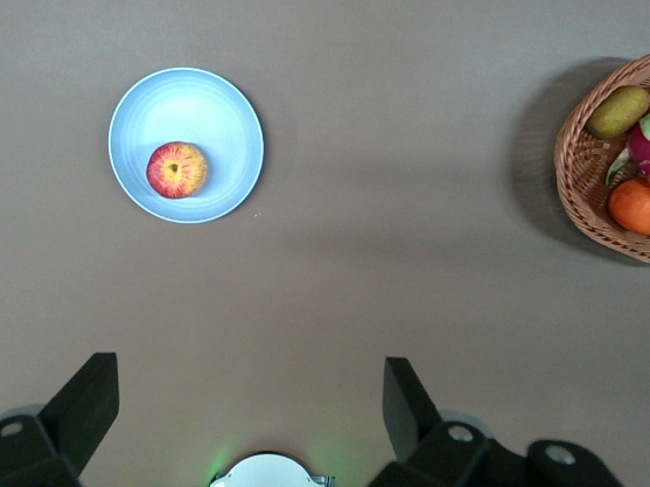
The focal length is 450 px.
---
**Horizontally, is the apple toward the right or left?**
left

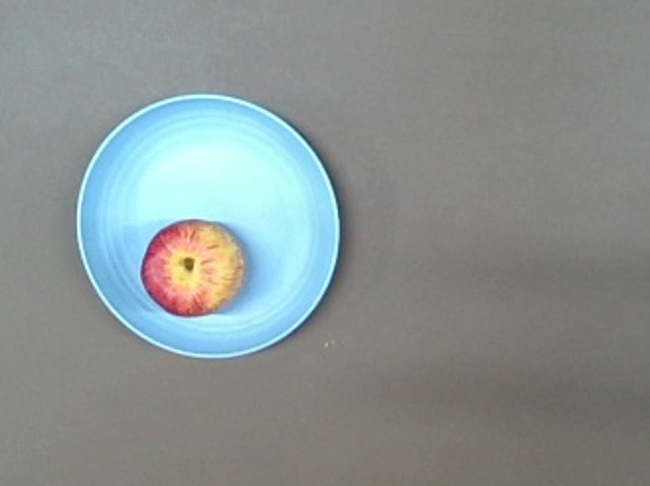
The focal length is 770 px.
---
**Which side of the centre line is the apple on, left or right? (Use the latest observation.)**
left

